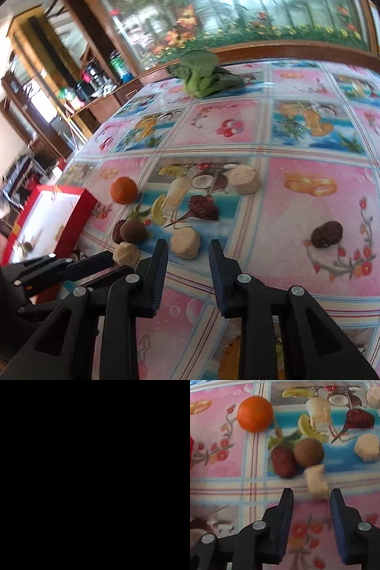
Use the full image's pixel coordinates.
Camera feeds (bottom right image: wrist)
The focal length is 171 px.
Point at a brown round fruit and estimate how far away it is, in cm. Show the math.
Position in the image: (308, 452)
Edges: (294, 455), (323, 448)
Span in the image = √((323 - 294)² + (455 - 448)²) = 30 px
Actual span ≈ 2.3 cm
Distance from the camera = focal length × actual span / span in the image = 171 × 2.3 / 30 = 13.1 cm
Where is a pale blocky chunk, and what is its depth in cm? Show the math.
Position in the image: (317, 481)
Edges: (313, 465), (321, 499)
Span in the image = √((321 - 313)² + (499 - 465)²) = 35 px
Actual span ≈ 2.5 cm
Distance from the camera = focal length × actual span / span in the image = 171 × 2.5 / 35 = 12.2 cm
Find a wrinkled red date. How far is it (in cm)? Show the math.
Position in the image: (282, 461)
Edges: (277, 445), (289, 478)
Span in the image = √((289 - 277)² + (478 - 445)²) = 35 px
Actual span ≈ 2.7 cm
Distance from the camera = focal length × actual span / span in the image = 171 × 2.7 / 35 = 13.2 cm
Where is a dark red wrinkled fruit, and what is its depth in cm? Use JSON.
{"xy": [359, 419], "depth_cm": 16.2}
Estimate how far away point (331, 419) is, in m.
0.171
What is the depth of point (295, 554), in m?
0.104
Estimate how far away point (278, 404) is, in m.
0.177
